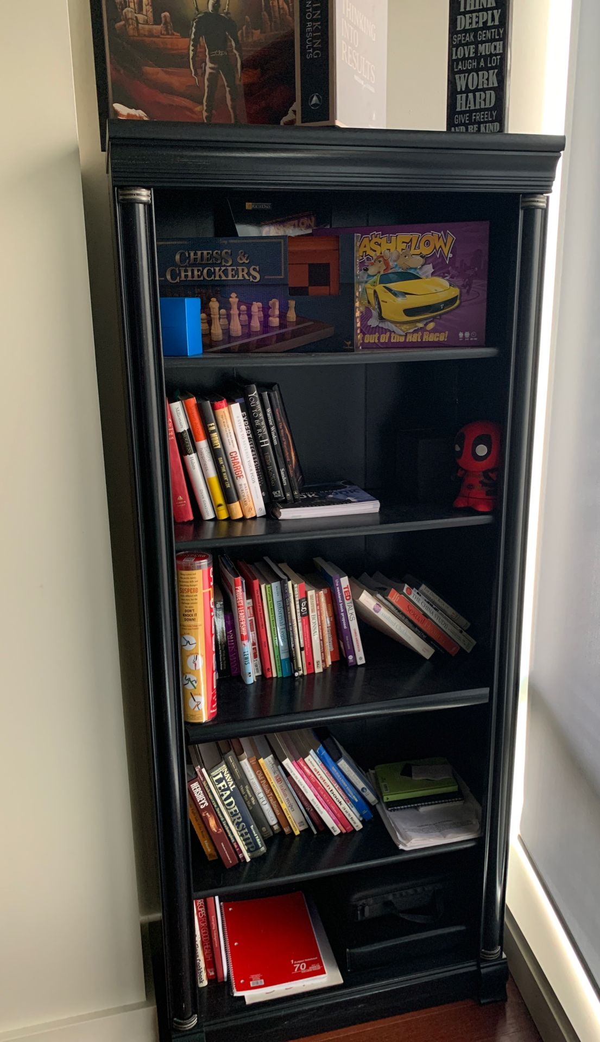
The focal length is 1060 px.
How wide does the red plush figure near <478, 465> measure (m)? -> 0.08 m
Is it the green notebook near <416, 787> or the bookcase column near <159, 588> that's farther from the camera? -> the green notebook
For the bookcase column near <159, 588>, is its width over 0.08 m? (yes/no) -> no
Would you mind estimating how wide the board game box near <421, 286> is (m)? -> 0.26 m
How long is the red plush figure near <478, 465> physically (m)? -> 0.18 m
